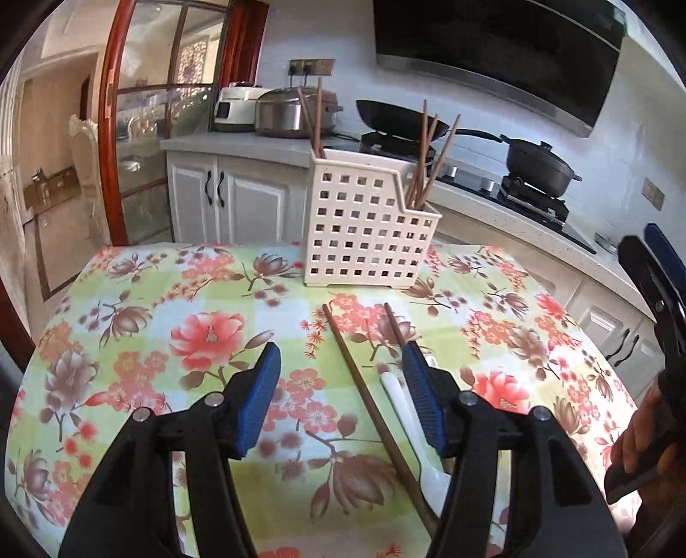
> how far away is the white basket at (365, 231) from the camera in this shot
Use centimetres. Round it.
28 centimeters
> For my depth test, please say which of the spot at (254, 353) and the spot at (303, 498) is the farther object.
the spot at (254, 353)
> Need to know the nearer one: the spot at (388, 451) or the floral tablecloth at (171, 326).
the spot at (388, 451)
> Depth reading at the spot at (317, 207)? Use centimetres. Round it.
25 centimeters
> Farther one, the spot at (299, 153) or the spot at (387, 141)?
the spot at (387, 141)
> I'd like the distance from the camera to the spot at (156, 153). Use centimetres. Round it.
94 centimeters
